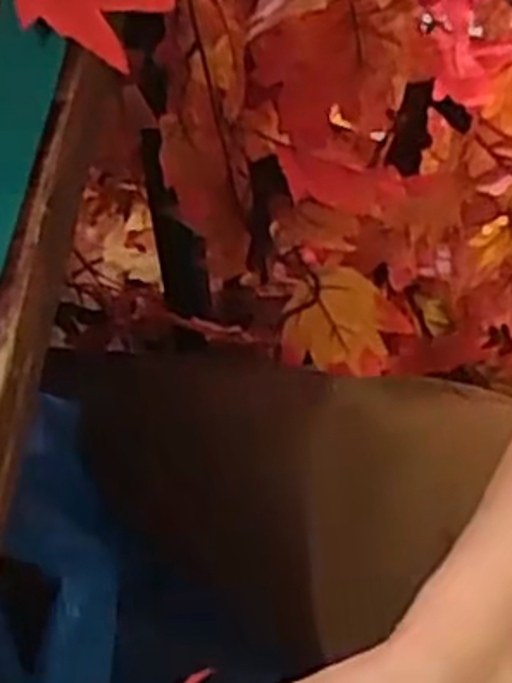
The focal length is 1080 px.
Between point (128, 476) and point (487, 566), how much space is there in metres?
0.349

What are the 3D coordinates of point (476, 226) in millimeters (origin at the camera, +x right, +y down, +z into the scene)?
(157, -80, 796)

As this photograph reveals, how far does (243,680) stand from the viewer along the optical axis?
643 mm

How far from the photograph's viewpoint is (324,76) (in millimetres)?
678

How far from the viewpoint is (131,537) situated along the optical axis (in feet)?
2.134

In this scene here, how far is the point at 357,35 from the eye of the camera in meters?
0.652

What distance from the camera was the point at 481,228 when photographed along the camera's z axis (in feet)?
2.587

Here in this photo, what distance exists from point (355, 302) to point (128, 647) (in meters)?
0.291

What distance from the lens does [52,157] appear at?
0.427 metres

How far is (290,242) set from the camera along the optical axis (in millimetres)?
757

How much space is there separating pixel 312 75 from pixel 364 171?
0.069 metres

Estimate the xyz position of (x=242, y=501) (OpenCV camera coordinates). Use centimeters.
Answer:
(-0.8, 9.6, 64.4)

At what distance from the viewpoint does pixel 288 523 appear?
642 mm

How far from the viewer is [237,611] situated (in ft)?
2.132

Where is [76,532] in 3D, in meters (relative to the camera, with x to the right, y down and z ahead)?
(-0.104, 0.111, 0.614)
